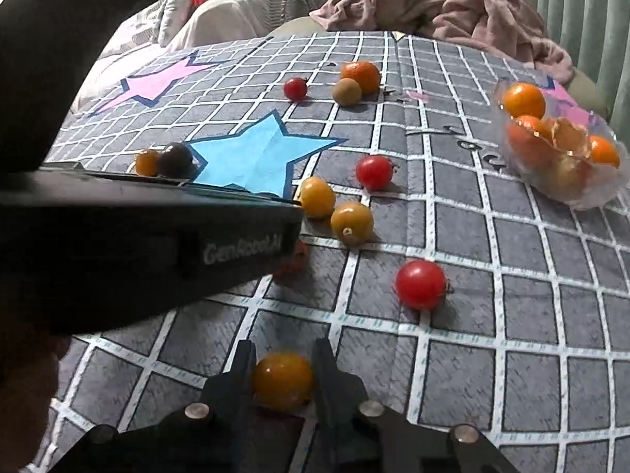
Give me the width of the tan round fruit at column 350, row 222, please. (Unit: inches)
The tan round fruit at column 350, row 222: about 0.9 inches.
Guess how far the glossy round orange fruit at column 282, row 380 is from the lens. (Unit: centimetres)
Roughly 10.6 centimetres.
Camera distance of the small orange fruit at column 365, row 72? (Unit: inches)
About 9.5 inches from the camera.
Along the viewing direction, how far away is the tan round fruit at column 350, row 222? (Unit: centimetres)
14.9 centimetres or so.
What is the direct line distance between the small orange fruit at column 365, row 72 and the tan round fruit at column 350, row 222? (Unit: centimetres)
It comes to 18.6 centimetres.
